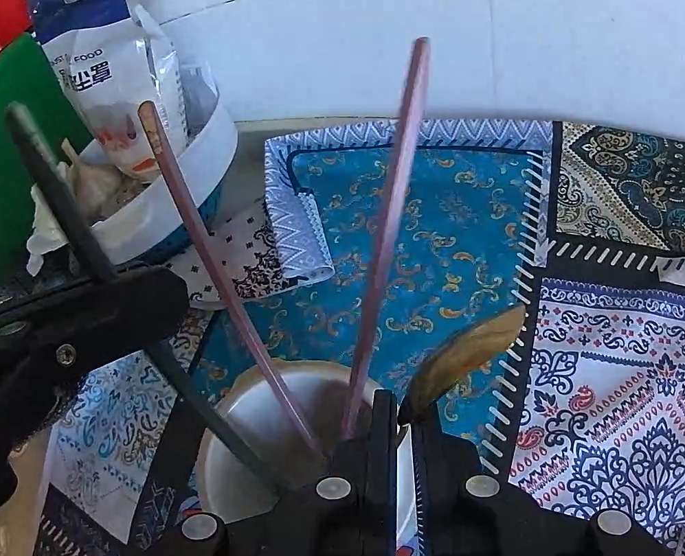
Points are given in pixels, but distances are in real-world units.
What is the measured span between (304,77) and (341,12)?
75 millimetres

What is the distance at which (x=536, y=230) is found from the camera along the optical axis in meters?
0.285

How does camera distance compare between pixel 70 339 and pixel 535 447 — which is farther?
pixel 535 447

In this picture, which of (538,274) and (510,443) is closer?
(510,443)

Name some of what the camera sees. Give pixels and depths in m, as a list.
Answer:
- wooden spoon [468,355]: 0.108 m
- white cup [229,482]: 0.165 m

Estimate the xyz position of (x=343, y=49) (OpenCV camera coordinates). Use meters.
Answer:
(-0.004, -0.175, 0.293)

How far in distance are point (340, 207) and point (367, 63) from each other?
12.1 centimetres

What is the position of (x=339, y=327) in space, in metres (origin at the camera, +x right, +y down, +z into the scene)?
(-0.003, 0.034, 0.288)

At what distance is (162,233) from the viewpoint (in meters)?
0.299

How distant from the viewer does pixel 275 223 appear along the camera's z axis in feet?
1.011

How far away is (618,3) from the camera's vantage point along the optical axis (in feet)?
0.573

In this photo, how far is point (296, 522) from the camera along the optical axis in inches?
2.65

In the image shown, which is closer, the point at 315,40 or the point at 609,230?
the point at 609,230

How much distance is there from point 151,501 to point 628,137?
0.424 m

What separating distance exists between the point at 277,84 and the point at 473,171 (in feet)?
0.605

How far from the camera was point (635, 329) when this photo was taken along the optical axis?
0.722ft

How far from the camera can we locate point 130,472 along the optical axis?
27.2 cm

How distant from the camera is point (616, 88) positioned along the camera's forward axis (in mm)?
223
